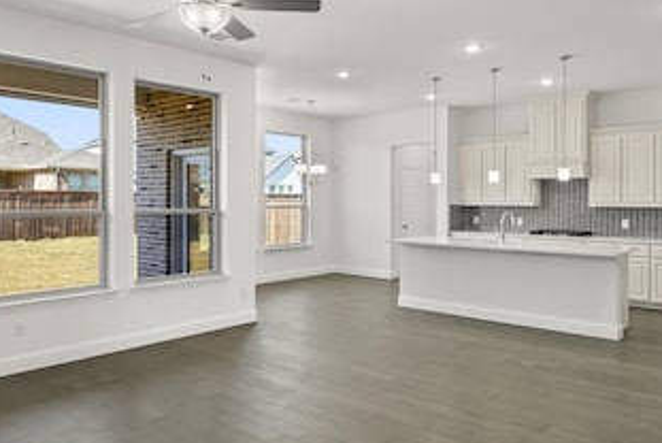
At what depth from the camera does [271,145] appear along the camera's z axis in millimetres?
9781

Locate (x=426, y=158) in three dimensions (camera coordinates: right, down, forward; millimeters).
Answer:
(1618, -1115, 10287)

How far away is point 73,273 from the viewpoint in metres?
5.04

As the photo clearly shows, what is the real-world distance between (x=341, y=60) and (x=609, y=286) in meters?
3.60

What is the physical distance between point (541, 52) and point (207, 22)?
163 inches

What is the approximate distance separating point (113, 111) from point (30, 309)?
1.87m

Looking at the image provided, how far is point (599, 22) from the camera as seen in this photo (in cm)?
514

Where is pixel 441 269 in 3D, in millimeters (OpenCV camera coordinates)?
(1324, 572, 7349)

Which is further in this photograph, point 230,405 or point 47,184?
point 47,184

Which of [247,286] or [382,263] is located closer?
[247,286]

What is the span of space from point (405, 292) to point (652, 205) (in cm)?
340

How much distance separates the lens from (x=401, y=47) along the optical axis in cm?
591

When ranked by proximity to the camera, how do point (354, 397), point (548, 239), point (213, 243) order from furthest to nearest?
1. point (548, 239)
2. point (213, 243)
3. point (354, 397)

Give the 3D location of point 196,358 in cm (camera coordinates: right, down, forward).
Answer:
(-119, 119, 506)

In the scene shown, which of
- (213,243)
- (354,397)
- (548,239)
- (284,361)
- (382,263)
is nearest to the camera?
(354,397)

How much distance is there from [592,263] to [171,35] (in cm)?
478

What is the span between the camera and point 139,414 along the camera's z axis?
3.75 m

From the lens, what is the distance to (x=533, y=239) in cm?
777

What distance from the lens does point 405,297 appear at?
7677 mm

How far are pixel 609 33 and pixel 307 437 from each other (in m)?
4.47

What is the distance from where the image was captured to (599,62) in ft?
21.8

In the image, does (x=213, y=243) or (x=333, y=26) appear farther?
(x=213, y=243)

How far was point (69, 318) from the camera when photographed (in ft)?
16.0
